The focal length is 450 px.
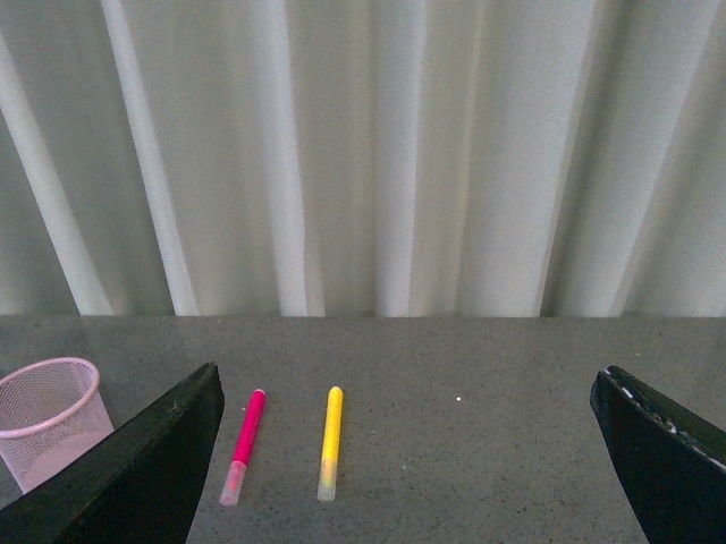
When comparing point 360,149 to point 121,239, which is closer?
point 360,149

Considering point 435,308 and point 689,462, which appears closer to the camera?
point 689,462

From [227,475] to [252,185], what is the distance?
0.362m

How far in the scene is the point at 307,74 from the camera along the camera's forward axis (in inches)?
19.48

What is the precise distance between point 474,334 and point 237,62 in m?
0.453

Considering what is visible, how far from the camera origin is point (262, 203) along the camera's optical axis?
2.000 feet

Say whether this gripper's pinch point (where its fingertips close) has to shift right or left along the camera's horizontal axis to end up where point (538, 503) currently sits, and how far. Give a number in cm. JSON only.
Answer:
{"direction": "right", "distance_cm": 14.5}

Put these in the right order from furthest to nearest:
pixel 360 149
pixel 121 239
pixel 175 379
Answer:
pixel 121 239, pixel 360 149, pixel 175 379

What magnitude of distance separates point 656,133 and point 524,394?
0.343 metres

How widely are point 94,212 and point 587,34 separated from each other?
2.041 feet

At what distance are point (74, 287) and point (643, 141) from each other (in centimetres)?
77.5

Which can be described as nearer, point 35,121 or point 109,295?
point 35,121

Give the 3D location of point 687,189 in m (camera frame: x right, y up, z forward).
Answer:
(0.427, 0.115, 0.588)

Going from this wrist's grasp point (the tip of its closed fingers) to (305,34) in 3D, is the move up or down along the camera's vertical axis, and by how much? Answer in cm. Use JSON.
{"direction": "up", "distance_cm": 27.9}

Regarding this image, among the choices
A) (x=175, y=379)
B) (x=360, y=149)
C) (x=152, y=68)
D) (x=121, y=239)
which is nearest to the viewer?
(x=152, y=68)

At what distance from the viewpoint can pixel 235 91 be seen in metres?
0.543

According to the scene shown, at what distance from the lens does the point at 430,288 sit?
662 mm

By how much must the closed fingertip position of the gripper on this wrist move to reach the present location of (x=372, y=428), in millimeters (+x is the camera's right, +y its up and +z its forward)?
(2, -134, 365)

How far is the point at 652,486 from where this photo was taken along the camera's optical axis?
8.1 cm

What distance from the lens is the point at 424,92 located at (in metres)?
0.494

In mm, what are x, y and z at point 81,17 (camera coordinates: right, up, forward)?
(-311, 287, 493)

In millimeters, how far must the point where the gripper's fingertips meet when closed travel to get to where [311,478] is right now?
358

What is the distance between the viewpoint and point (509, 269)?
2.086ft

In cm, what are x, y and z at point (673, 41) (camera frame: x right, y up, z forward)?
(33.1, 25.3, 47.8)

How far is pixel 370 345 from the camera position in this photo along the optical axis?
59.5cm

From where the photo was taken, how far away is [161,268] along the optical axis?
0.678 meters

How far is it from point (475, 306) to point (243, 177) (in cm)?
38.5
